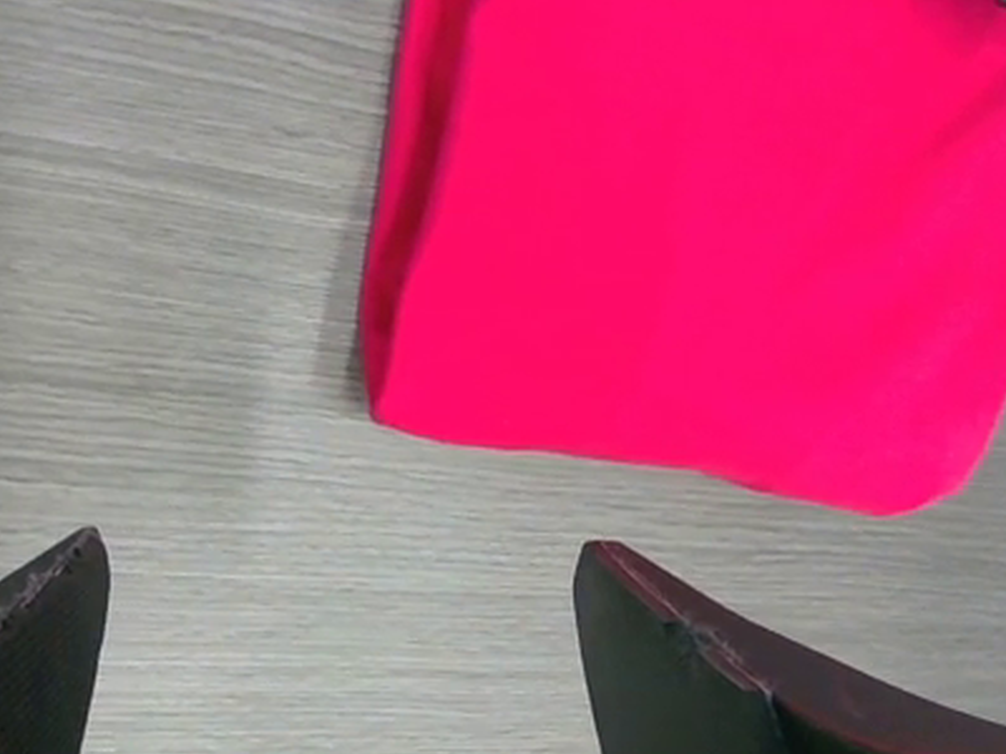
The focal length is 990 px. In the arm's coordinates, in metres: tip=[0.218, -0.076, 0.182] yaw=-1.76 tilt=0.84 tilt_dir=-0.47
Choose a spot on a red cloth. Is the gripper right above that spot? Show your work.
Red cloth: at (730, 139)
Spot straight below the gripper: (193, 452)
Offset right in the image ≈ 0.177 m
Offset up in the image ≈ 0.103 m
Image right, in the arm's axes = (cos(yaw), sin(yaw)) = (cos(-1.76), sin(-1.76)) = (-0.188, -0.982)
Image up, in the arm's axes = (-sin(yaw), cos(yaw)) = (0.982, -0.188)
Move = offset right × image right + offset up × image up = 0.177 × (-0.188, -0.982) + 0.103 × (0.982, -0.188) = (0.068, -0.193) m
New position = tip + move = (0.218, -0.076) + (0.068, -0.193) = (0.286, -0.269) m
Length of the move = √(0.068² + (-0.193)²) = 0.205 m
Lined up (within 0.02 m)? 0.205 ≥ 0.02, so no
